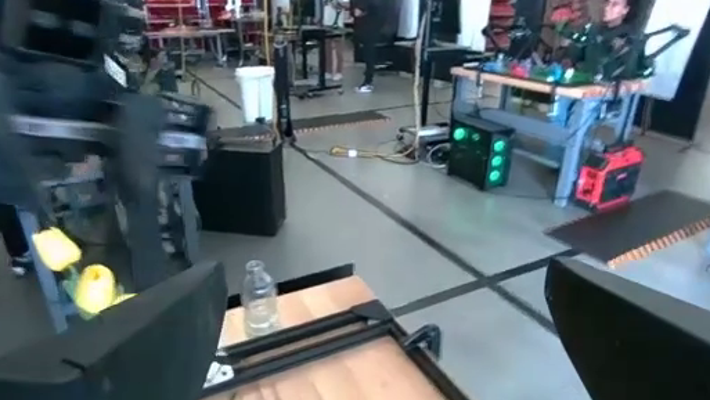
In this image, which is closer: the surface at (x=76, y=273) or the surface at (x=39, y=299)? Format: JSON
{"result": "surface at (x=76, y=273)"}

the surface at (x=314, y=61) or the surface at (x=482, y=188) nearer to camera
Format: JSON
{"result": "surface at (x=482, y=188)"}

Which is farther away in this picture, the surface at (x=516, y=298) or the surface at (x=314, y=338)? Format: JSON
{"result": "surface at (x=516, y=298)"}

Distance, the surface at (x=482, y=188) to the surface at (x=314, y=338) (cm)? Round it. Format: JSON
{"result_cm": 313}

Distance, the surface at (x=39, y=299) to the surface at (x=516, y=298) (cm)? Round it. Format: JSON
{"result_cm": 239}

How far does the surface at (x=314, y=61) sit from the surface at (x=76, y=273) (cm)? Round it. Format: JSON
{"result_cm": 577}

